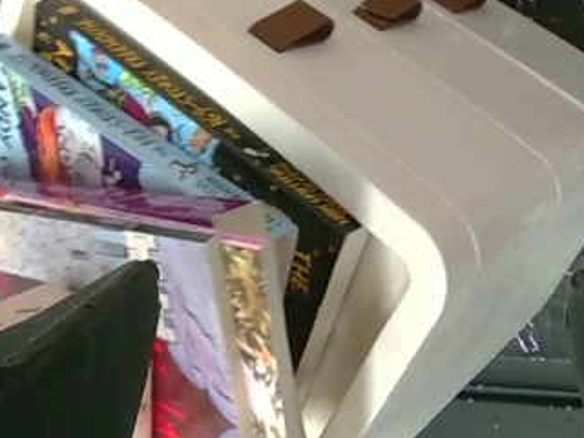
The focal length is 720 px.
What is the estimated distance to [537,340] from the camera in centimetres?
52.2

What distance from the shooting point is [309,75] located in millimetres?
301

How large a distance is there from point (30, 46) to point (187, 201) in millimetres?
159

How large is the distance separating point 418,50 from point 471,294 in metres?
0.15

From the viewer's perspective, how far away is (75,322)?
114mm

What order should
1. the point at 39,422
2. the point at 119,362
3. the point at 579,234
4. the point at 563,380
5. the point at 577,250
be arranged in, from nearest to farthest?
the point at 39,422
the point at 119,362
the point at 579,234
the point at 577,250
the point at 563,380

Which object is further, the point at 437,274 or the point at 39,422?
the point at 437,274

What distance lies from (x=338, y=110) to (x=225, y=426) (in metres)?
0.13

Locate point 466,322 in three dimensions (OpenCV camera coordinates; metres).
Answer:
(0.073, 0.043, 0.297)

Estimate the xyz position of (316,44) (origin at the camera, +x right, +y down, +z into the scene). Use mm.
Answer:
(12, -80, 326)

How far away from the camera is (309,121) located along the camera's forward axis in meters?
0.27

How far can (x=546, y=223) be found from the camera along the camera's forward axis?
12.23 inches

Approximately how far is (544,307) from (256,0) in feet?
1.02

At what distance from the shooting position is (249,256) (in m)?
0.22

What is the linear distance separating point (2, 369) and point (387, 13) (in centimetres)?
31.1

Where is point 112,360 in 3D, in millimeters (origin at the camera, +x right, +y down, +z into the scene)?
(-31, 24, 129)

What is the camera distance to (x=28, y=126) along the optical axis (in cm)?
34.1

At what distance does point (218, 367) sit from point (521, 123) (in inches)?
7.32

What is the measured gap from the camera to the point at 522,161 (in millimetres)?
302

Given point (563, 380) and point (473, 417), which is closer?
point (563, 380)

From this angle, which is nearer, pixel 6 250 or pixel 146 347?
pixel 146 347

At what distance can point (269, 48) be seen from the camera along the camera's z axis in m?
0.31

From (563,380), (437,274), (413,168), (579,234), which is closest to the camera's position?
(437,274)
